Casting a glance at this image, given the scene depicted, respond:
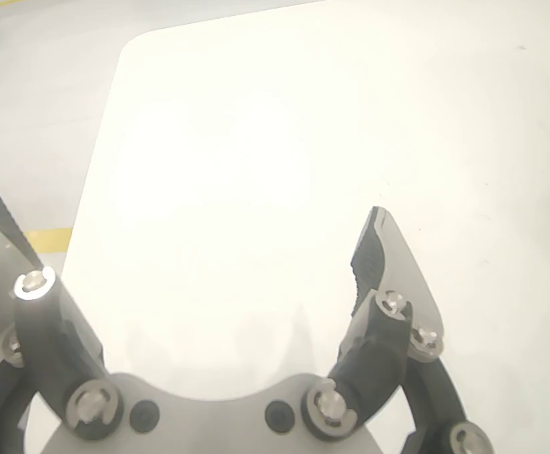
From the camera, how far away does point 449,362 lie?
23.4 cm

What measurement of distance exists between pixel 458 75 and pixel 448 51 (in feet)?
0.15

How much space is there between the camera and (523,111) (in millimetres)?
348

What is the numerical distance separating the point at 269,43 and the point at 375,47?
13.8cm

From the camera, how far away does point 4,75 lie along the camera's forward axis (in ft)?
5.30

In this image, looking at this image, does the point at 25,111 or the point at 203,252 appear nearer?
the point at 203,252

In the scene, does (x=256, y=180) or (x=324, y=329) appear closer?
(x=324, y=329)

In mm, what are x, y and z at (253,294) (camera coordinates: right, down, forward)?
(-17, 53, 259)

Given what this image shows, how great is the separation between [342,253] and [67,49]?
2.26 meters

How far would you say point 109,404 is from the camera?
0.180 ft

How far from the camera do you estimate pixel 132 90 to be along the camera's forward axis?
0.40 metres

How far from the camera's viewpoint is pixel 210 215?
297 mm

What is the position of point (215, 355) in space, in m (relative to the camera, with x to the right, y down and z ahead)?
(-0.043, 0.093, 0.236)

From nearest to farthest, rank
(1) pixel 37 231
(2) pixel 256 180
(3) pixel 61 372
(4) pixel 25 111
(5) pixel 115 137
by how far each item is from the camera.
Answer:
(3) pixel 61 372, (2) pixel 256 180, (5) pixel 115 137, (1) pixel 37 231, (4) pixel 25 111

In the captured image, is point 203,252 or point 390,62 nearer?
point 203,252

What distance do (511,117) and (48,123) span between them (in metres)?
1.75

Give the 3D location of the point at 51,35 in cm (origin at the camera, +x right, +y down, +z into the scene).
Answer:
(-149.5, -129.3, 179.3)

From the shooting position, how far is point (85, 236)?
288 millimetres

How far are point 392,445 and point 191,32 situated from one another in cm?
53.4

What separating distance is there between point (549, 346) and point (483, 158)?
0.17 metres

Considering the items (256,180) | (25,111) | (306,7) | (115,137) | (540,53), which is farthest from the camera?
(25,111)

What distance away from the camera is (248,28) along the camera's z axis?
17.54 inches

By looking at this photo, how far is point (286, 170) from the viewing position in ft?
1.05
